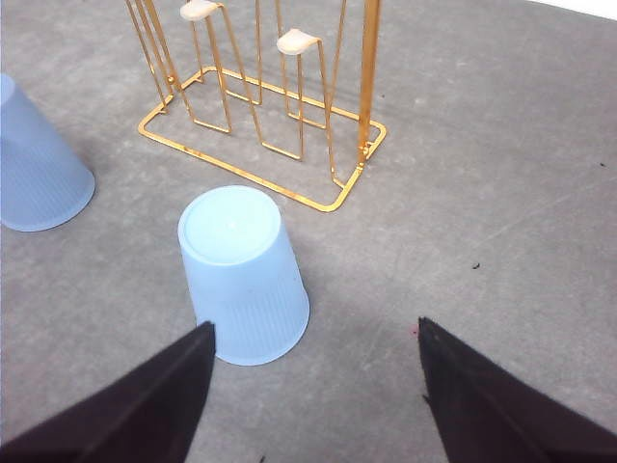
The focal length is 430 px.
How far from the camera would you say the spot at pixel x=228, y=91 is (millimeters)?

481 millimeters

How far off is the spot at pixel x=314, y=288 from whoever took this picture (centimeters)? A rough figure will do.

34 centimeters

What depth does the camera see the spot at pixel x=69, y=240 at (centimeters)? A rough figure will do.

37 centimeters

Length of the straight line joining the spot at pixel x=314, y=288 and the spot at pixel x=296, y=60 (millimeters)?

309 millimeters

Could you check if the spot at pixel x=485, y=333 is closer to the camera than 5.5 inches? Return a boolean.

False

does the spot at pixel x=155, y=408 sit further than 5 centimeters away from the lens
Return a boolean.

True

